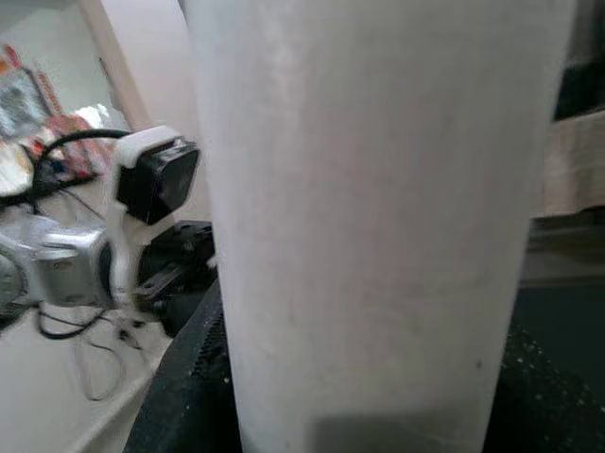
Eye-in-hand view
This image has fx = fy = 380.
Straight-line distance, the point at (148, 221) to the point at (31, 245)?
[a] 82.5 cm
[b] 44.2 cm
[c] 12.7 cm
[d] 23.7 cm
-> c
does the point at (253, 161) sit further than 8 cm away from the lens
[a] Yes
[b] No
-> b
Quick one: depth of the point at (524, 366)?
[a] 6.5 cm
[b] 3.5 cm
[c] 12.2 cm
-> a
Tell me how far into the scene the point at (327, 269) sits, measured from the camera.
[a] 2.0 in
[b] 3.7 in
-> a
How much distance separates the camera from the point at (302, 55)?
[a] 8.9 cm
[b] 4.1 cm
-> b
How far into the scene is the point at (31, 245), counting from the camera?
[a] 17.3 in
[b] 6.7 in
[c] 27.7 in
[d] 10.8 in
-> d
